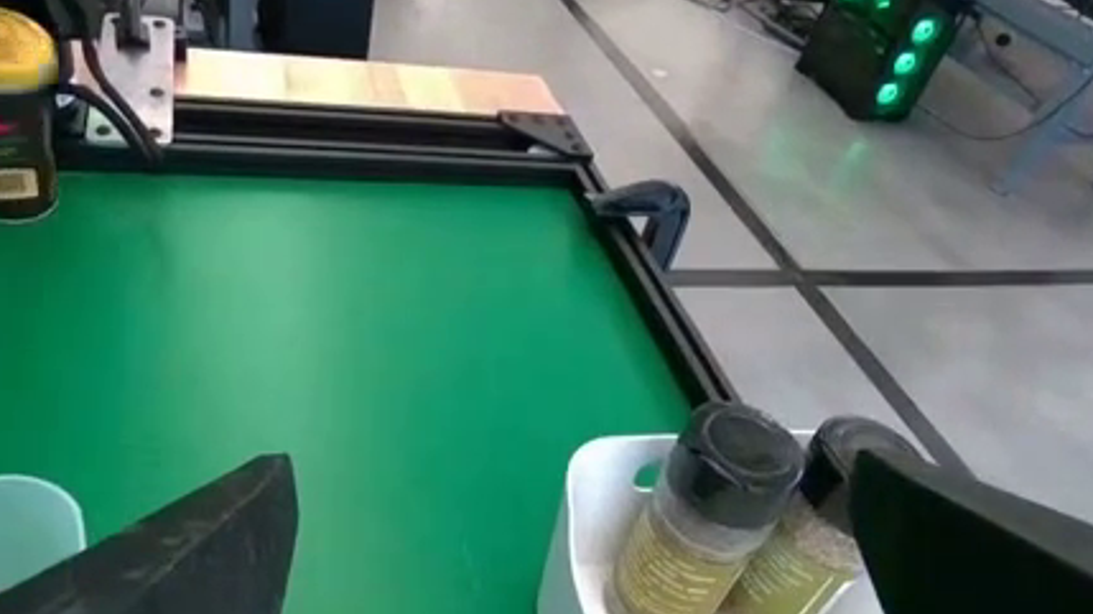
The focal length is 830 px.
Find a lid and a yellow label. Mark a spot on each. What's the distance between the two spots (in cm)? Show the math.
Lid: pixel (737, 457), depth ≈ 28.7 cm
Yellow label: pixel (671, 579), depth ≈ 31.7 cm
Gap in the image plane ≈ 5.3 cm
Depth gap = 31.7 − 28.7 = 3.0 cm
Straight-line distance = √(gap in the image plane² + depth gap²) = √(5.3² + 3.0²) = 6.1 cm
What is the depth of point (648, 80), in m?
3.132
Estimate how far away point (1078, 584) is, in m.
0.071
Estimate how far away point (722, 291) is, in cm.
214.6
